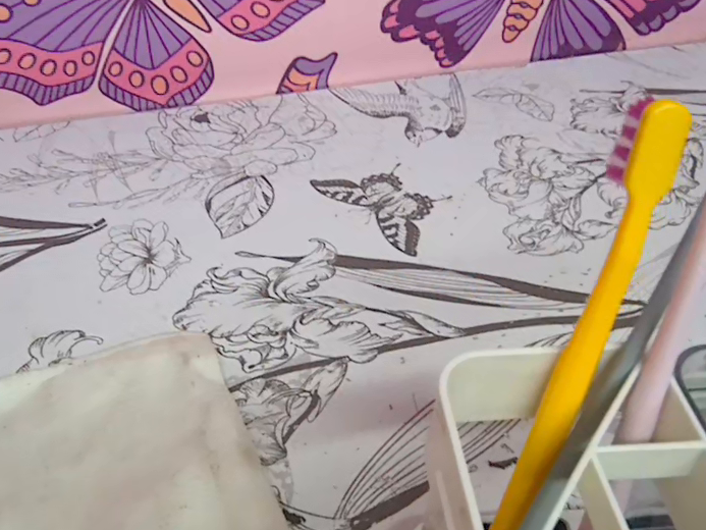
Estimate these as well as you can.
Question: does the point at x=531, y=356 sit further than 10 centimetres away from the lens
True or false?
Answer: True

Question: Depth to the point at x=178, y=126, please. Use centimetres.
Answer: 52.2 centimetres

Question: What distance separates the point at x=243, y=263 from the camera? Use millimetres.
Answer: 412 millimetres

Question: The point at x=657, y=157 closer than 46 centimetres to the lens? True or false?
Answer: True

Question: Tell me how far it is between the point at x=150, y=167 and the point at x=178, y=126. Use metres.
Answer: 0.055 metres

